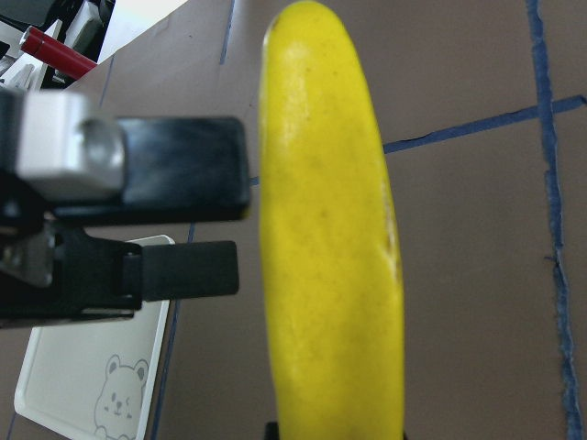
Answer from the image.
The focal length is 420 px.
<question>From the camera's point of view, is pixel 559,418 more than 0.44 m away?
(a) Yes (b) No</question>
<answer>b</answer>
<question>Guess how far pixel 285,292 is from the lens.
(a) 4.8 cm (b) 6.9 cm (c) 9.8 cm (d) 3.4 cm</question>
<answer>c</answer>
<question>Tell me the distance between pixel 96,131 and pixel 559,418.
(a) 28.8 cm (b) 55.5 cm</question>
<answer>a</answer>
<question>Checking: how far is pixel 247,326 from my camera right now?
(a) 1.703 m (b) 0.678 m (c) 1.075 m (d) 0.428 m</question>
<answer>d</answer>
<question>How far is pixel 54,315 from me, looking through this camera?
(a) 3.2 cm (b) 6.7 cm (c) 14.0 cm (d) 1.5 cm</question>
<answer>c</answer>
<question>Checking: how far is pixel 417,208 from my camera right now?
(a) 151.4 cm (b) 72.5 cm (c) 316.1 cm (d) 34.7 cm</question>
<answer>d</answer>
